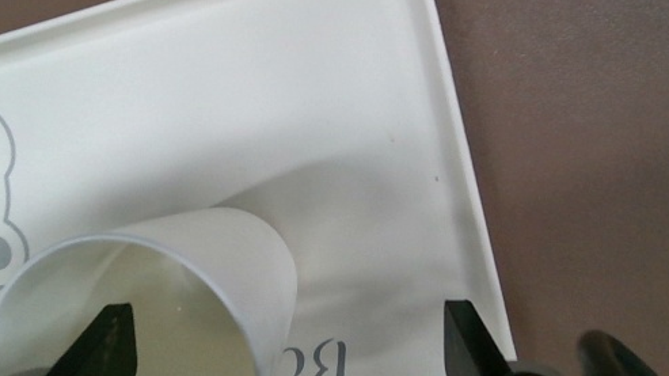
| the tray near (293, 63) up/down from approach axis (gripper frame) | Up by 7.6 cm. |
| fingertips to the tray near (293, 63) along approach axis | 4.6 cm. |
